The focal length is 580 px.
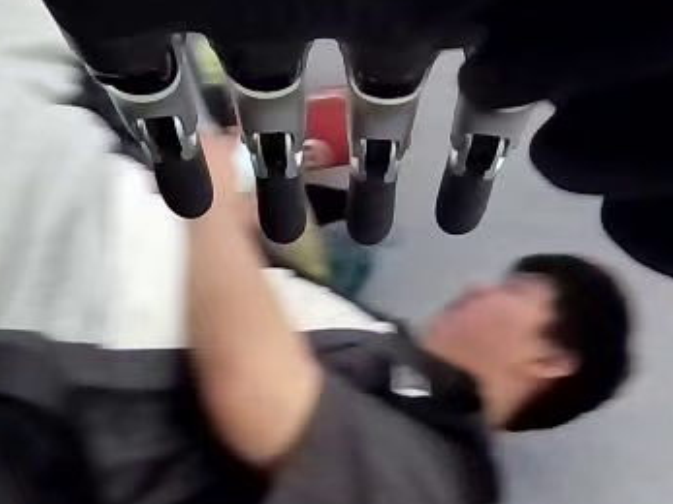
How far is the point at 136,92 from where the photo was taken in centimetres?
11.3

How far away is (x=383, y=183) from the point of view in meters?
0.19

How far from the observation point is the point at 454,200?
0.19 meters

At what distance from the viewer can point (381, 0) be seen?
68 millimetres

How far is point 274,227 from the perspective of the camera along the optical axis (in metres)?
0.19

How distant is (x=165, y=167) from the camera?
6.00 inches

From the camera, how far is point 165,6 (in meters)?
0.07

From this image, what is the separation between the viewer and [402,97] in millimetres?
155
